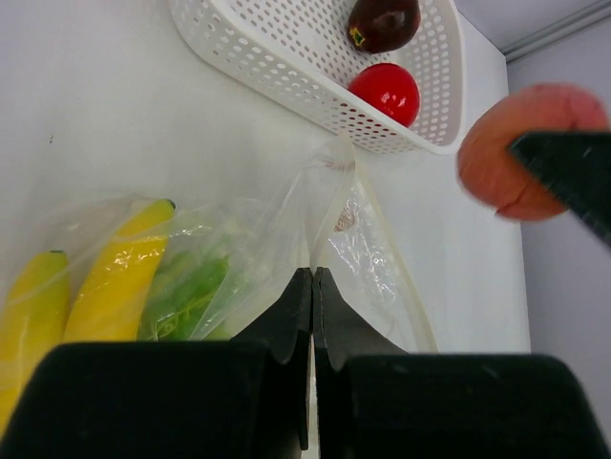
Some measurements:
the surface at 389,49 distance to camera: 43.5 cm.
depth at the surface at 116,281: 22.2 cm.
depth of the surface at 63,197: 24.5 cm.
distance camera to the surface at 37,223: 23.4 cm.
